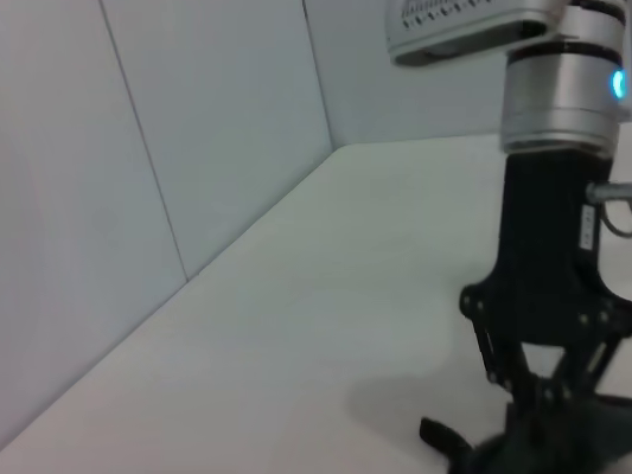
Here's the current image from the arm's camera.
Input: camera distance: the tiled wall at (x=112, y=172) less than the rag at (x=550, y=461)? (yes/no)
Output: no
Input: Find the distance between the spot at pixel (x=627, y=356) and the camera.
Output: 48.5 cm
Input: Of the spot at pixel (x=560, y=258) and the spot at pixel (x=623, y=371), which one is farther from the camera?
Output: the spot at pixel (x=623, y=371)
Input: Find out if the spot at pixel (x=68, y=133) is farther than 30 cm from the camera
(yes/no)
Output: yes
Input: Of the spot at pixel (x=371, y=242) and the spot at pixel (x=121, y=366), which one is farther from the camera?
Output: the spot at pixel (x=371, y=242)
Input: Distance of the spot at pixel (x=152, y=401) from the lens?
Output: 54.2 cm
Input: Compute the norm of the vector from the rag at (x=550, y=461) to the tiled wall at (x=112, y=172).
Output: 43.1 cm
